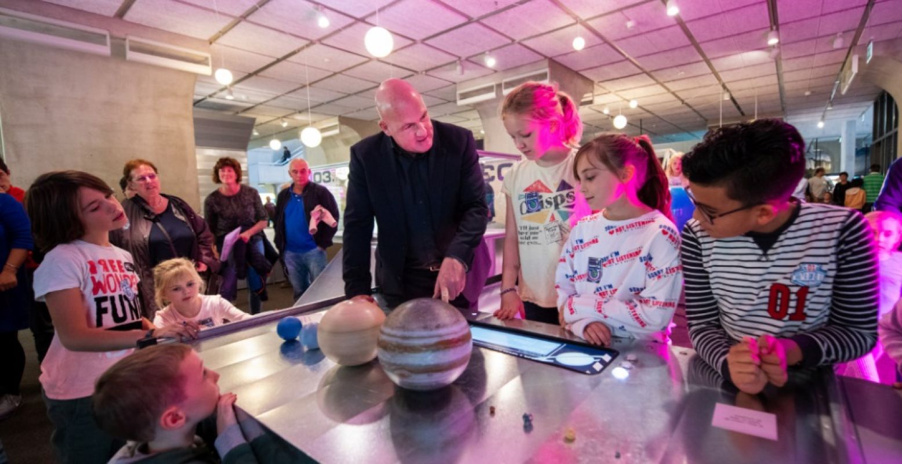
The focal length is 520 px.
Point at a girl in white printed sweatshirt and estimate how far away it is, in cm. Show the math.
Location: (620, 246)
Edge pixels: (618, 336), (623, 136)
Apparent span = √((623 − 618)² + (336 − 136)²) = 200 px
Real span ≈ 56.6 cm
Distance = focal length × real span / apparent span = 520 × 56.6 / 200 = 147.2 cm
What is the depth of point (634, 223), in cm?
147.4
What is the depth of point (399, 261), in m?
1.810
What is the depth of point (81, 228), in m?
1.630
